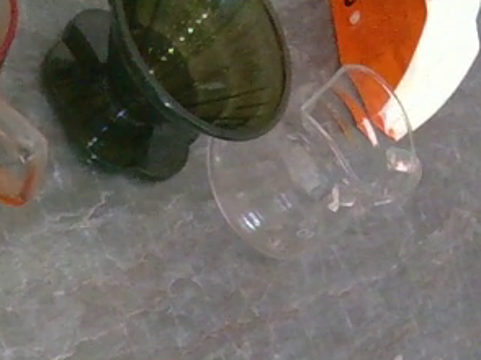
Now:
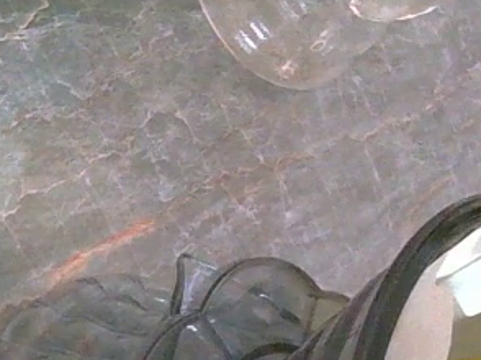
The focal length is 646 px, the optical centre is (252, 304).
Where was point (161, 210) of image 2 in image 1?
[177, 353]
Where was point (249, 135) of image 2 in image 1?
[247, 293]
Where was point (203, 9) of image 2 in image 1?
[216, 199]
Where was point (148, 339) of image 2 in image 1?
out of view
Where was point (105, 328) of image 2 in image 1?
out of view
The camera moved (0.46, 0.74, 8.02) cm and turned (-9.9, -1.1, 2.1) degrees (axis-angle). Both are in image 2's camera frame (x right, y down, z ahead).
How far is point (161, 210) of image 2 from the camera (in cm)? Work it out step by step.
Match in image 1: (177, 353)
Lens distortion: small
Without the rotation = (177, 353) rotated by (9.9, 1.1, -2.1) degrees = (189, 244)
Disparity in y = 244 - 210 = 34 px
Pixels from centre = 244 - 304 = -60 px
Depth = (focal length * move down - pixels from centre * move ahead) / disparity = (646 * 0.74 - (-60) * 8.02) / 34 = (478.04 - (-481.2)) / 34 = 959.24 / 34 = 28.2 cm
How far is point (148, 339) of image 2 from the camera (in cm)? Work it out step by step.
Match in image 1: out of view, so can't triangulate
Depth: about 16.1 cm
